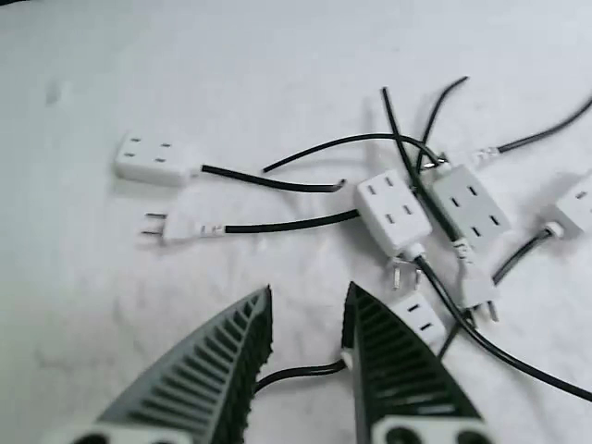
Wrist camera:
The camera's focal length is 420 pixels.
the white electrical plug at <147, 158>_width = 33 mm
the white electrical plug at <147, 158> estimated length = 50 mm
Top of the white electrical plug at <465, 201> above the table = 28 mm
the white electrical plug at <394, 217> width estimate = 34 mm
